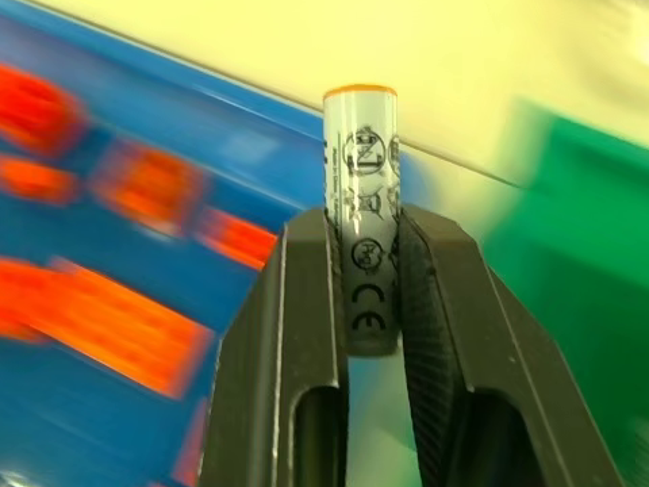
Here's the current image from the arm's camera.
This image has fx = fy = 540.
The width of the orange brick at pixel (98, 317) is 1 in.
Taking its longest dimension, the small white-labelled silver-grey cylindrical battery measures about 2 in.
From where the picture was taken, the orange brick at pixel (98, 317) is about 8 in away.
